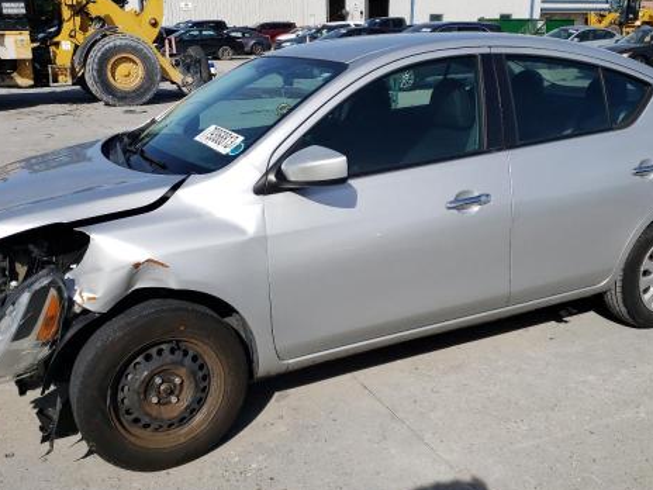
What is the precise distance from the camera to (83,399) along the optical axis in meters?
2.83

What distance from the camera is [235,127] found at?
347 cm

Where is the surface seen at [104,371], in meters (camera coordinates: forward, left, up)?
(2.82, 0.87, -0.50)

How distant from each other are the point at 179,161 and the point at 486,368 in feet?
6.40

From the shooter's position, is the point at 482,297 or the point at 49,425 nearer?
the point at 49,425

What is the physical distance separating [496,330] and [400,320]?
114cm

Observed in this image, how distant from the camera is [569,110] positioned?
3.77m

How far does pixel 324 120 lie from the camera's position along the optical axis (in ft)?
10.4

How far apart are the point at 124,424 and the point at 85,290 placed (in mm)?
598

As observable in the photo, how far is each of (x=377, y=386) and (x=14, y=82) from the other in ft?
47.0

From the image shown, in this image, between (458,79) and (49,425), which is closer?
(49,425)

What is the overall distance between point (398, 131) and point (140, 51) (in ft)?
44.4

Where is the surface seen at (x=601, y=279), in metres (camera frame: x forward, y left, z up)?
(3.97, -1.55, -0.19)

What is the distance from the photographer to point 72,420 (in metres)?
3.18

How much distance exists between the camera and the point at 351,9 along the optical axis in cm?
5053

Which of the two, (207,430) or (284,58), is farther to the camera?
(284,58)

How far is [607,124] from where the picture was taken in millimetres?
3846

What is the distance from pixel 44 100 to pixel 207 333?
16438 mm

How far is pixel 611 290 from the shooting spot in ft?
13.6

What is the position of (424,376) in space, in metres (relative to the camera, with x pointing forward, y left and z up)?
(3.78, -0.52, -0.70)

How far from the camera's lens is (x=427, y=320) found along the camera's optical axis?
3500mm
